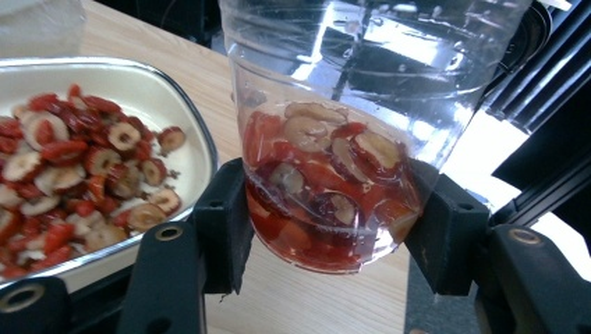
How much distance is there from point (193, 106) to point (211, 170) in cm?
5.7

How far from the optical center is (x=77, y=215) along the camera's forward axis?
0.439ft

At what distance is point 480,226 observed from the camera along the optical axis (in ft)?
0.23

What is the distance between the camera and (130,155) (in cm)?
15.6

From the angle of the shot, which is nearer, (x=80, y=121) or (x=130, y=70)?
(x=80, y=121)

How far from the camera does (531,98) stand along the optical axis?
179.3cm

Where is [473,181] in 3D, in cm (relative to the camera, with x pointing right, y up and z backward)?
(81.8, -6.9, -138.5)

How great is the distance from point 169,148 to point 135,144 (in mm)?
30

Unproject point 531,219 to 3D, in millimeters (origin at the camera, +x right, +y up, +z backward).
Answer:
(884, -196, -1123)

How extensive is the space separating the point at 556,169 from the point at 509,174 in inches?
5.96

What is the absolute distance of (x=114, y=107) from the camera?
0.546 feet

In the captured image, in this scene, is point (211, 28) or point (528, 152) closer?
point (528, 152)

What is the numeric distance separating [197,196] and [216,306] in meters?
0.12

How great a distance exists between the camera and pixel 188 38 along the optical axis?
5.351ft

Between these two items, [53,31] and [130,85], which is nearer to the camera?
[130,85]

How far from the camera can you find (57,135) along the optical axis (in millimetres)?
133

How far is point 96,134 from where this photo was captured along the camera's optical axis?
0.15 m
